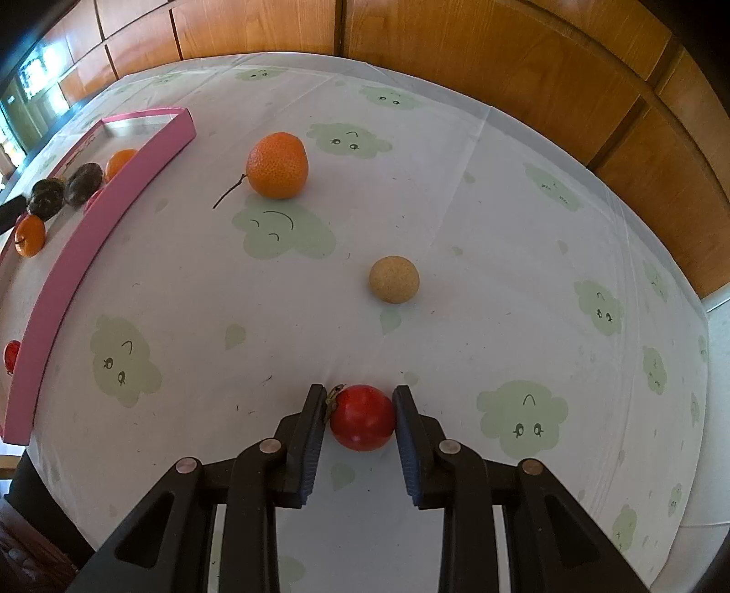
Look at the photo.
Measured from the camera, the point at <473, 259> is 16.1 centimetres away.
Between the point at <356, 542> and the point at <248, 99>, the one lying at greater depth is the point at <248, 99>.
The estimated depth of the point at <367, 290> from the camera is 14.7 centimetres.
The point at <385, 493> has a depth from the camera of 11.3 centimetres.
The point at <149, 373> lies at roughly 11.7 centimetres from the camera.
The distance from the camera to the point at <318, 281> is 14.6 centimetres.
